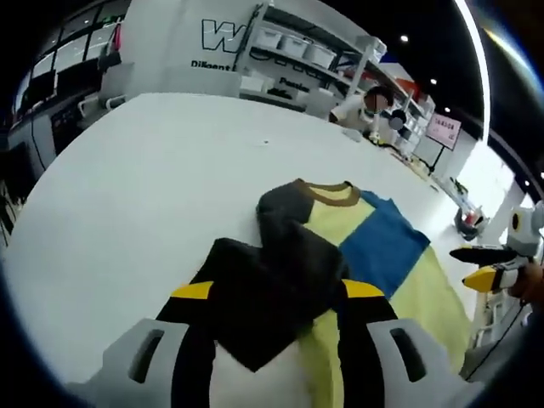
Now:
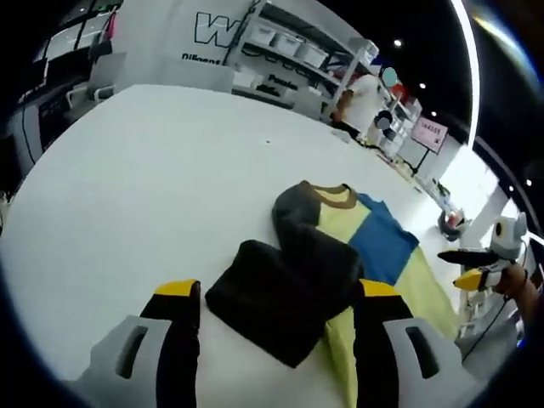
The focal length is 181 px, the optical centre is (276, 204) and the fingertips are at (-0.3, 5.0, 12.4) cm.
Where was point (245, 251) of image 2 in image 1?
[218, 249]
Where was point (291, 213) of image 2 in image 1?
[274, 210]
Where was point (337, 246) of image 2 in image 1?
[321, 245]
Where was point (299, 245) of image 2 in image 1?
[281, 243]
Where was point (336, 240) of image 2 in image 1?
[321, 238]
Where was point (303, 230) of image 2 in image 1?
[286, 228]
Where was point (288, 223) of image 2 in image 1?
[270, 220]
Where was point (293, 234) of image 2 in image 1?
[275, 231]
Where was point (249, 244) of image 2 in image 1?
[223, 242]
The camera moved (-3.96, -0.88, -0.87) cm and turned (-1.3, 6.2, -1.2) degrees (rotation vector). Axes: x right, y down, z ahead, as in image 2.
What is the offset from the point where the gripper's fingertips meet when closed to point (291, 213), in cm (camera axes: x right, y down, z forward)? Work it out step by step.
In image 1: (274, 210)
Lens distortion: small
Without the rotation = (274, 210) rotated by (1.3, -6.2, 1.2) degrees = (254, 206)
Parallax in x = 254 - 291 = -37 px
Pixels from centre = 254 - 276 = -22 px
Depth = (focal length * move right - pixels from centre * move ahead) / parallax = (181 * (-3.96) - (-22) * (-0.87)) / (-37) = (-716.76 - 19.14) / (-37) = -735.9 / (-37) = 19.9 cm
Right of the camera = (x - centre x) * depth / focal length = (291 - 276) * 19.9 / 181 = 1.6 cm
Down from the camera = (y - centre y) * depth / focal length = (213 - 204) * 19.9 / 181 = 1.0 cm
Offset = (right, down, depth) - fingertips = (1.6, 1.0, 19.9) - (-0.3, 5.0, 12.4) = (1.9, -4.0, 7.5) cm
If I closed now, would that point be between the fingertips? no
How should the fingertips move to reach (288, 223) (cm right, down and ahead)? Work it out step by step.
In image 1: (270, 220)
Lens distortion: small
Without the rotation = (270, 220) rotated by (1.3, -6.2, 1.2) degrees = (250, 216)
Parallax in x = 250 - 288 = -38 px
Pixels from centre = 250 - 276 = -26 px
Depth = (focal length * move right - pixels from centre * move ahead) / parallax = (181 * (-3.96) - (-26) * (-0.87)) / (-38) = (-716.76 - 22.62) / (-38) = -739.38 / (-38) = 19.5 cm
Right of the camera = (x - centre x) * depth / focal length = (288 - 276) * 19.5 / 181 = 1.3 cm
Down from the camera = (y - centre y) * depth / focal length = (223 - 204) * 19.5 / 181 = 2.0 cm
Offset = (right, down, depth) - fingertips = (1.3, 2.0, 19.5) - (-0.3, 5.0, 12.4) = (1.6, -3.0, 7.1) cm
If I closed now, would that point be between the fingertips? no
